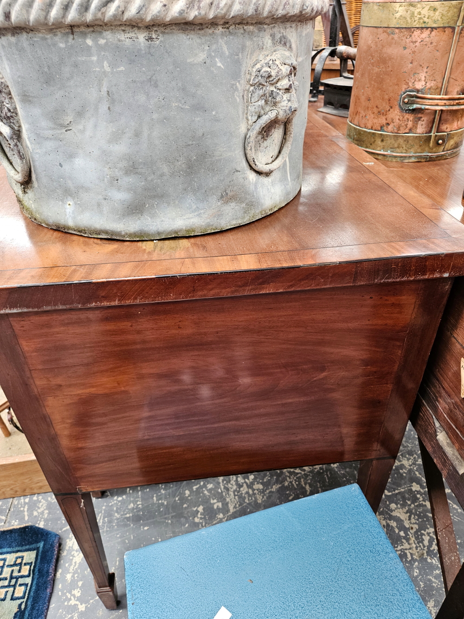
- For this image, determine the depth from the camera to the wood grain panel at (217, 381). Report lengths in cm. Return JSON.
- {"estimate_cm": 73.3}
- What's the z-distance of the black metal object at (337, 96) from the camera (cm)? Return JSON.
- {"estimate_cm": 124.9}
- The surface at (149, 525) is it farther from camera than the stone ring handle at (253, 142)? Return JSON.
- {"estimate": true}
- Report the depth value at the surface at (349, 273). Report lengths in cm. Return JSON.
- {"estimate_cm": 65.8}
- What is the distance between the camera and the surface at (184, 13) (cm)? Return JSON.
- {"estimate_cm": 57.0}
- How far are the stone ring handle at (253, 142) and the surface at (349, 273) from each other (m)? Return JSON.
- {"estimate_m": 0.190}
